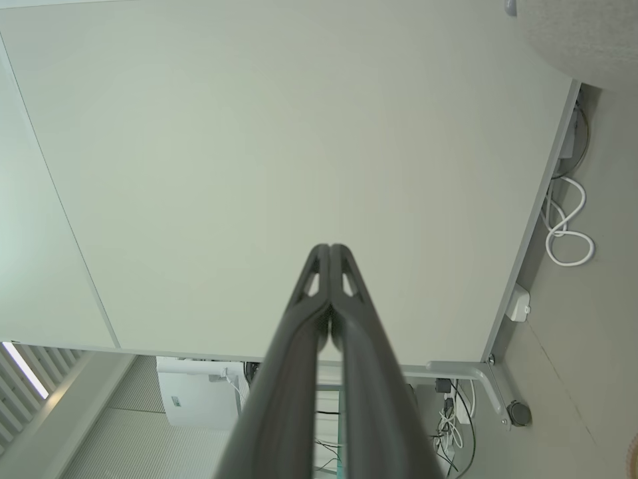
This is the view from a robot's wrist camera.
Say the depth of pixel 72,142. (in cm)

73.3 cm

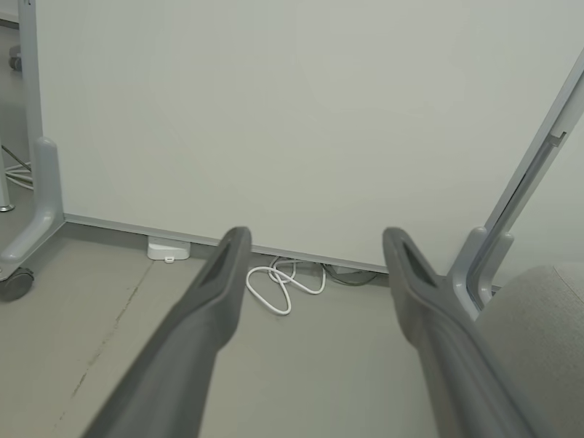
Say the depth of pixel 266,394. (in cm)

62.9 cm

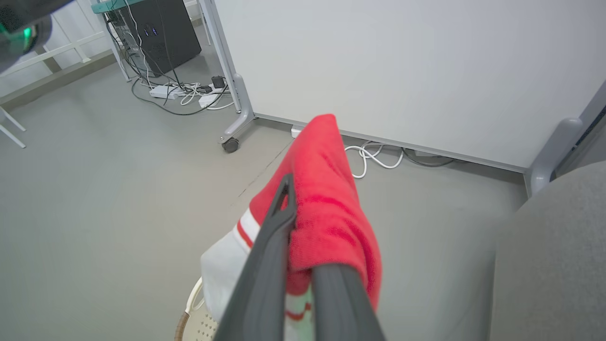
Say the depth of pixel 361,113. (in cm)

73.8 cm

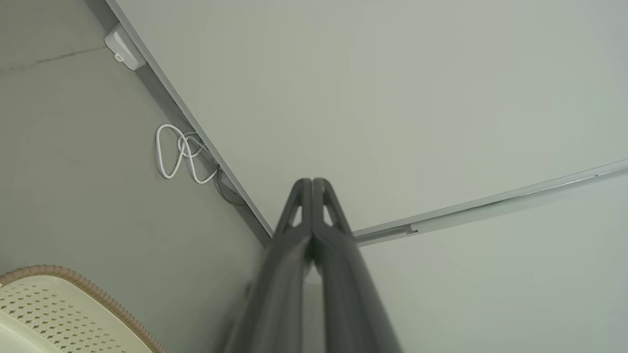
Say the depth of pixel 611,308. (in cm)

99.9 cm

